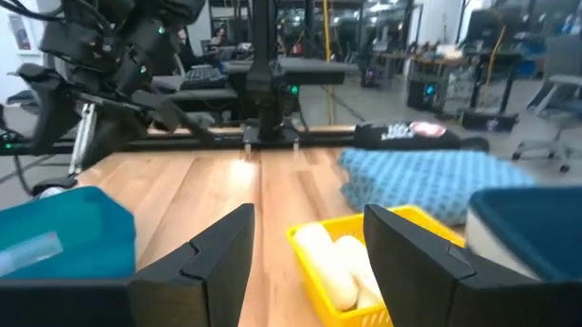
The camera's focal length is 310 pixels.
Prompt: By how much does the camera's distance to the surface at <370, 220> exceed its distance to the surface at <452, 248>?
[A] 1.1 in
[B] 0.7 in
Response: A

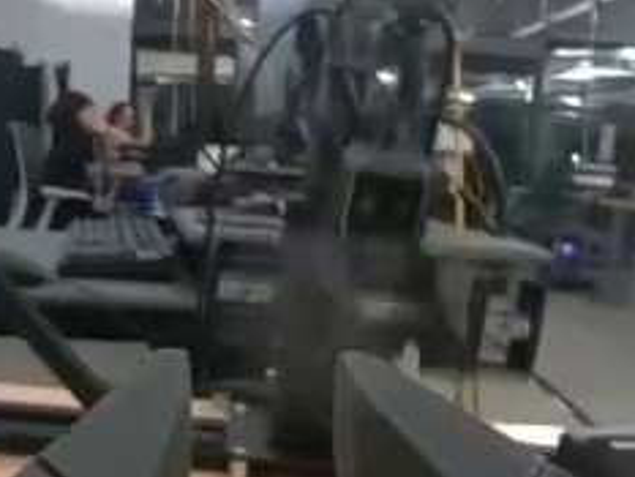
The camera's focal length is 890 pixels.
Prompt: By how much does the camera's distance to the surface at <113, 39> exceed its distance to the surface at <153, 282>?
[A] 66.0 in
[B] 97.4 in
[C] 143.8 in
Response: C

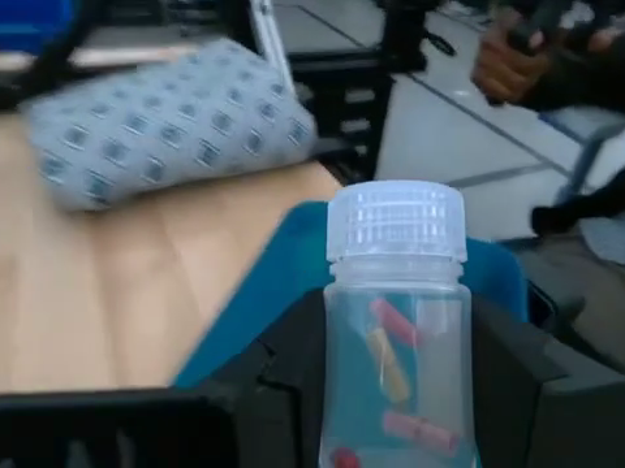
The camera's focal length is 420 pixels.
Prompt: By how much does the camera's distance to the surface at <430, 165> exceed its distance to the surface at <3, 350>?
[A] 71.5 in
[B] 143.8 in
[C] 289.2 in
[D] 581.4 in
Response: A

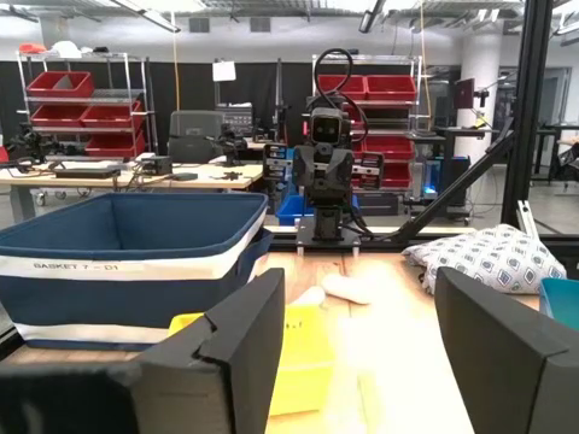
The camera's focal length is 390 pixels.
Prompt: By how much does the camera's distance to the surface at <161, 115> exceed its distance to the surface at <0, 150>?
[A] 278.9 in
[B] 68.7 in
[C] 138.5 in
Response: B

